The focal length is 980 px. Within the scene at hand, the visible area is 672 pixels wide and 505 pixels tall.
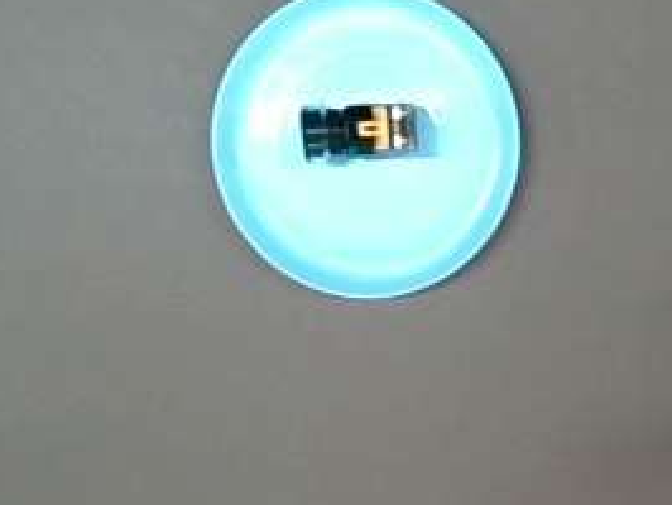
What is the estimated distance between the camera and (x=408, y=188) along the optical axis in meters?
0.606

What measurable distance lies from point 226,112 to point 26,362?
21.3 centimetres

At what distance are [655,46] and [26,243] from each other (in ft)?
1.349

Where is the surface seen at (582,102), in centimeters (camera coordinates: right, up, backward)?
(14.9, 9.1, -58.5)

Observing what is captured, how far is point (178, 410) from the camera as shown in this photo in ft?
2.150

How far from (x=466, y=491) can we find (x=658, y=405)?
135 millimetres

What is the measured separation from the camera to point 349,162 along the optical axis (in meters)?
0.612

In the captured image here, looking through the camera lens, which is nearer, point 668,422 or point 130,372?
point 668,422

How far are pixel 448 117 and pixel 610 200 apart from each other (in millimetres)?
110

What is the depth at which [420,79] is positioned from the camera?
23.55 inches

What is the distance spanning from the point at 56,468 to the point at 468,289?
29.8 centimetres

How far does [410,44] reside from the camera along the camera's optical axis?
1.961 ft

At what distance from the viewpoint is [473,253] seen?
59.1 centimetres

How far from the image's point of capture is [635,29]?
57.5 centimetres

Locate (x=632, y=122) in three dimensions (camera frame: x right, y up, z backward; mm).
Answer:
(179, 79, -579)

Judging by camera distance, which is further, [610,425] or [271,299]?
[271,299]

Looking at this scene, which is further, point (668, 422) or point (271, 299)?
point (271, 299)

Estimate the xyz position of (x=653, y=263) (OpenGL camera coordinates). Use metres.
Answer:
(0.194, -0.006, -0.582)

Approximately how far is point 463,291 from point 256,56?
7.34 inches

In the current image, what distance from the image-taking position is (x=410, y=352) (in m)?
0.619

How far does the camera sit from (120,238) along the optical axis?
0.654 metres
